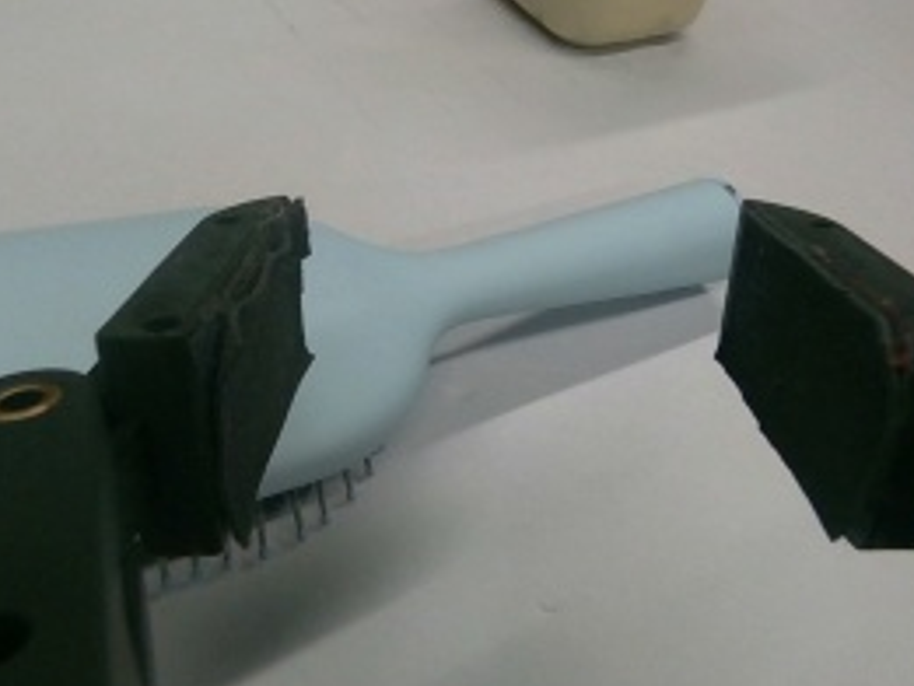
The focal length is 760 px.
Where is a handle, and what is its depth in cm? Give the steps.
Position in the image: (649, 243)
Edges: (580, 215), (597, 297)
Size in the image = √((597 − 580)² + (297 − 215)²) = 84 px
Physical size ≈ 2.1 cm
Depth = focal length × physical size ÷ size in the image = 760 × 2.1 ÷ 84 = 19.0 cm
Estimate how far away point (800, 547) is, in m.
0.174
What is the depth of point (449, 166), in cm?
25.1
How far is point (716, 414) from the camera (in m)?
0.197
